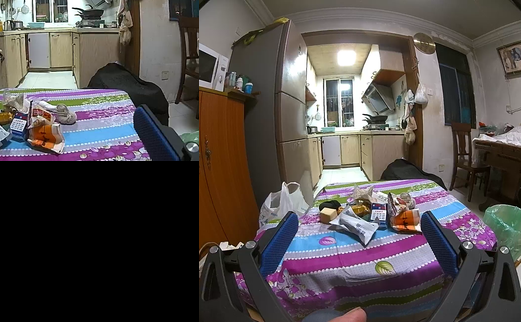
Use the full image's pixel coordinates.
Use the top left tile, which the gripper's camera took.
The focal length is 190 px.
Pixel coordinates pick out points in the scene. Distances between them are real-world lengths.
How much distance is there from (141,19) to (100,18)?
3.219ft

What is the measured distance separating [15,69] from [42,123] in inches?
81.47

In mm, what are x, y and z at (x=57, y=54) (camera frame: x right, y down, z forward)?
(-776, -480, 3371)

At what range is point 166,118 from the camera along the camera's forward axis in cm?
153.7

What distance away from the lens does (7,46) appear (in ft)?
6.19

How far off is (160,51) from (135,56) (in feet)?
0.89

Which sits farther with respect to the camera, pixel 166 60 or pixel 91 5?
pixel 91 5

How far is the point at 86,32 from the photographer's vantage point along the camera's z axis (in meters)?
1.91

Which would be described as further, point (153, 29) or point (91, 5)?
point (91, 5)

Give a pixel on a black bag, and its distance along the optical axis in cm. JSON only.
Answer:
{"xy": [128, 83], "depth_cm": 165.7}

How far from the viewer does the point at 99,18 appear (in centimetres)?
252.2

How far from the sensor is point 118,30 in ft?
6.35

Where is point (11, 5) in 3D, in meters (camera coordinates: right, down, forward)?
(-1.781, -1.547, 3.284)

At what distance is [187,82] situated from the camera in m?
1.92

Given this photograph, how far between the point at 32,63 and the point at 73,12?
53.55 inches

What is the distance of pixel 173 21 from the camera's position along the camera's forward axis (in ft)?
5.86

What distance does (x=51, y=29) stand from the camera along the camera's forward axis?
3.25 m

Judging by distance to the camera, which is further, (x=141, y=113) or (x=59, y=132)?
(x=59, y=132)
